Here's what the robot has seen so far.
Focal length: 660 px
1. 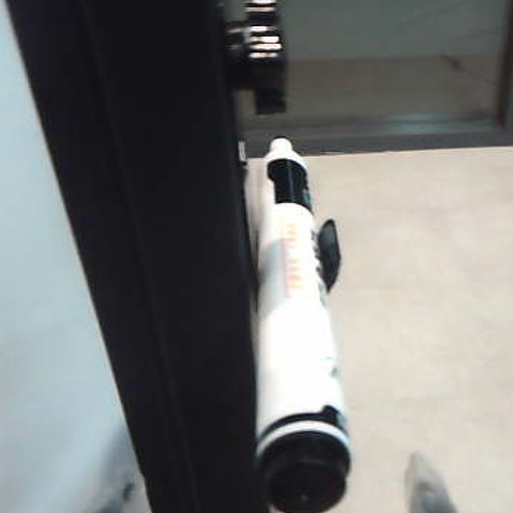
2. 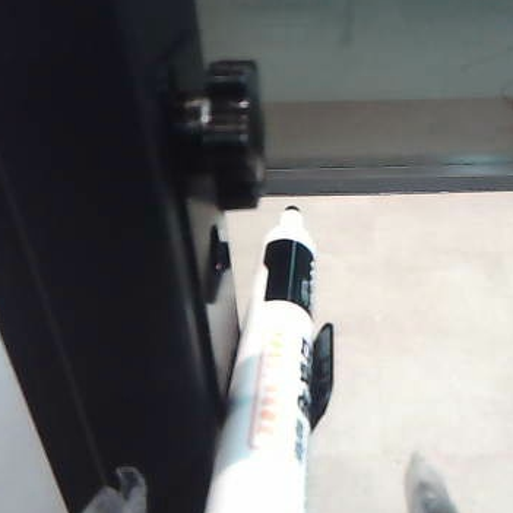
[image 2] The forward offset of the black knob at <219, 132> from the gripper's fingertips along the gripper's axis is 0.024m.
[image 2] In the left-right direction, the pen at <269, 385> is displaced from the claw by 0.004m left.
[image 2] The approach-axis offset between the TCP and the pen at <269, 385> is 0.023m.
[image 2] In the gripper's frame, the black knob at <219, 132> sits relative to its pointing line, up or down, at 0.046m up.
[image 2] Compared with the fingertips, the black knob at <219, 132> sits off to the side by 0.008m left.
